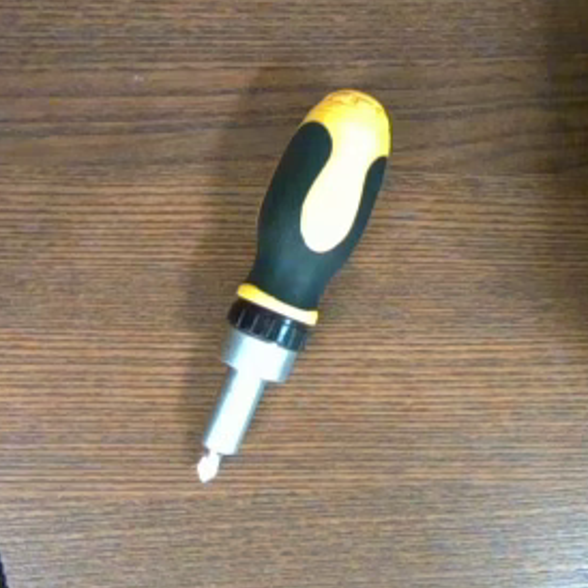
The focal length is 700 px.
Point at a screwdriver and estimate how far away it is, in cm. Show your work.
Location: (301, 273)
Endpoints: (200, 479), (366, 93)
Apparent span = √((366 − 200)² + (479 − 93)²) = 420 px
Actual span ≈ 12.1 cm
Depth = focal length × actual span / apparent span = 700 × 12.1 / 420 = 20.2 cm
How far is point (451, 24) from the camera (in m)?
0.22
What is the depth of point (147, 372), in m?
0.21
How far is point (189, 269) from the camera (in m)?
0.21
